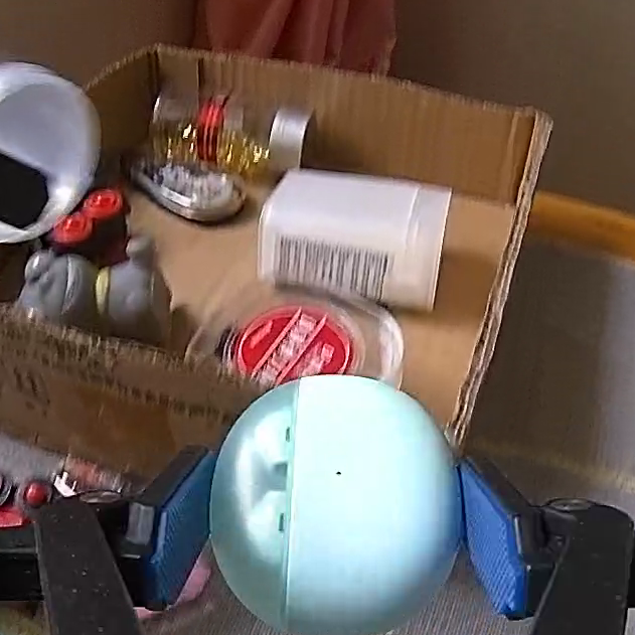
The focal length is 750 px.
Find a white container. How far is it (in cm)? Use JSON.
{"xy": [351, 231], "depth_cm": 32.8}
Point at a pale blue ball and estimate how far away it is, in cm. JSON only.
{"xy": [332, 504], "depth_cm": 12.0}
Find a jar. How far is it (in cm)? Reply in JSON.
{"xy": [40, 128], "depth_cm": 20.1}
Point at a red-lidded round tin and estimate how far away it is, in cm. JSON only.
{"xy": [302, 343], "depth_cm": 27.9}
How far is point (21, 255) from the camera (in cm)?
36.5
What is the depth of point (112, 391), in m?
0.252
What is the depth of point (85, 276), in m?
0.302
